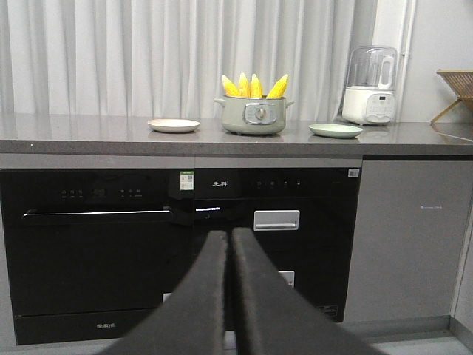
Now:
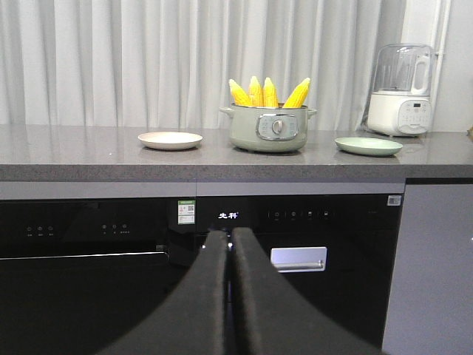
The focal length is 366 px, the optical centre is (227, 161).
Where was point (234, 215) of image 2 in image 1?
[225, 184]
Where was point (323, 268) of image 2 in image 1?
[296, 228]
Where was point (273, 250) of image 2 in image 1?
[255, 212]
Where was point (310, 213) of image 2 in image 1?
[285, 183]
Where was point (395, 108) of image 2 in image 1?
[363, 100]
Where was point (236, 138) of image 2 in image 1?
[227, 123]
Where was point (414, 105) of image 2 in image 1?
[380, 98]
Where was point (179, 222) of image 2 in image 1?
[181, 188]
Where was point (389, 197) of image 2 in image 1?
[349, 170]
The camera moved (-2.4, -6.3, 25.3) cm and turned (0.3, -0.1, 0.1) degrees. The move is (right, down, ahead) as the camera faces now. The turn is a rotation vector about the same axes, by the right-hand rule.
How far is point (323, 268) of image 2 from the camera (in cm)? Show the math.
Same point in image 1: (296, 228)
Lens distortion: small
Without the rotation = (296, 228) rotated by (-0.3, 0.1, -0.1) degrees = (297, 230)
Parallax in y = 230 - 268 = -38 px
Pixels from centre = 230 - 161 = 69 px
Depth = (focal length × move down - pixels from centre × move ahead) / parallax = (366 × (-6.3) - 69 × 25.3) / (-38) = (-2305.8 - 1745.7) / (-38) = -4051.5 / (-38) = 106.6 cm
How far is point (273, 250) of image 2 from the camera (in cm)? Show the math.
Same point in image 1: (255, 212)
Lens distortion: small
Without the rotation = (255, 212) rotated by (-0.3, 0.1, -0.1) degrees = (256, 214)
Parallax in y = 214 - 250 = -36 px
Pixels from centre = 214 - 161 = 53 px
Depth = (focal length × move down - pixels from centre × move ahead) / parallax = (366 × (-6.3) - 53 × 25.3) / (-36) = (-2305.8 - 1340.9) / (-36) = -3646.7 / (-36) = 101.3 cm
